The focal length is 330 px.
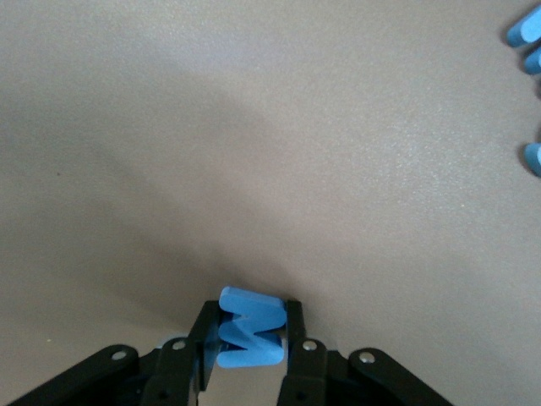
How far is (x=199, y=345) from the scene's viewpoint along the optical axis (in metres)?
0.124

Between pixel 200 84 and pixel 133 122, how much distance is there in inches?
1.29

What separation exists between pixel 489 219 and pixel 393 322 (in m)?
0.064

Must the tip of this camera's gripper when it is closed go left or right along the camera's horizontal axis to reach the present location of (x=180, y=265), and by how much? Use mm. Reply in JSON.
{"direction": "left", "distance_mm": 33}

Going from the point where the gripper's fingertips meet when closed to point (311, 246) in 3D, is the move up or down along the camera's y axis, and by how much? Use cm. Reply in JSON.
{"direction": "up", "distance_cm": 4.4}

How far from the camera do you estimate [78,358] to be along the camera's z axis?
16.2 centimetres

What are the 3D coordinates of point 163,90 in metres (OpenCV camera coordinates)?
(-0.046, -0.048, 0.136)

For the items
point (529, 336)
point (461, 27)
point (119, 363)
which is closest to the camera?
point (119, 363)

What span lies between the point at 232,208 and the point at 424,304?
0.330 feet

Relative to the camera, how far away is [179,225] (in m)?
0.147

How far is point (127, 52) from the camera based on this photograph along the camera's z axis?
13.3 cm

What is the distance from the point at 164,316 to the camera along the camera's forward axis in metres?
0.157

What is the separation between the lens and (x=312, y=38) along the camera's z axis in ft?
0.429

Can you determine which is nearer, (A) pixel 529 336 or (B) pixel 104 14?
(B) pixel 104 14

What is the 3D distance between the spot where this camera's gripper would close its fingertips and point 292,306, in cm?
2.8

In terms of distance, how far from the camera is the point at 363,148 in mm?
140

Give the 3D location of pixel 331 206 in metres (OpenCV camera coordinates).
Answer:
(0.026, 0.000, 0.145)

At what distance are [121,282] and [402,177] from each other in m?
0.137

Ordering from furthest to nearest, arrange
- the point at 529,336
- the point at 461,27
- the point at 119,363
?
the point at 529,336
the point at 461,27
the point at 119,363

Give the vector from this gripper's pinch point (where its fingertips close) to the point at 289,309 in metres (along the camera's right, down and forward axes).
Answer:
(0.018, -0.015, -0.015)

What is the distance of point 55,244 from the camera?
0.150 meters

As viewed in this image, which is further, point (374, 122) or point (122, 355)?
point (374, 122)

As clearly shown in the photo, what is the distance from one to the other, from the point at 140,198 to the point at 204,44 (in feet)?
0.231

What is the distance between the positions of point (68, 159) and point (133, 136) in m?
0.031

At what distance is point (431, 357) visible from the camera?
0.160m

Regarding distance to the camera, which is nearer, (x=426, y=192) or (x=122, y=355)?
(x=122, y=355)

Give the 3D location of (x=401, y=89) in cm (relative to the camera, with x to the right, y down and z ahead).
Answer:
(5.3, -4.8, 13.4)
